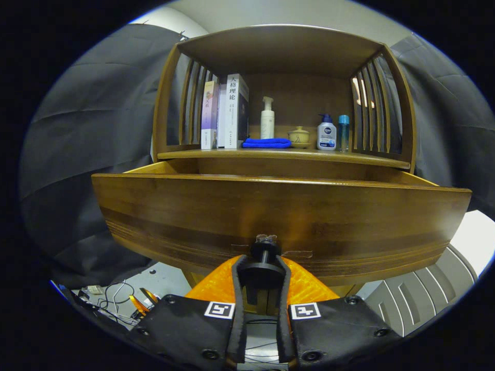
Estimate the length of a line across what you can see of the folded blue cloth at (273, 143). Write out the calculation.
Physical size ≈ 13.5 cm
Opposite edges: (243, 143), (291, 143)
Size in pixels = 291 - 243 = 48 px
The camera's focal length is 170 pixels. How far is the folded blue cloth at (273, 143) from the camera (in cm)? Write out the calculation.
Depth = focal length · physical size / size in pixels = 170 · 13.5 / 48 = 47.8 cm
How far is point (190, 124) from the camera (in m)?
0.41
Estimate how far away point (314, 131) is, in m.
0.57
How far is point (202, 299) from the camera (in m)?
0.07
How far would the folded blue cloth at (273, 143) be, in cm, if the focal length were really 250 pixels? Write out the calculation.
Depth = focal length · physical size / size in pixels = 250 · 13.5 / 48 = 70.3 cm
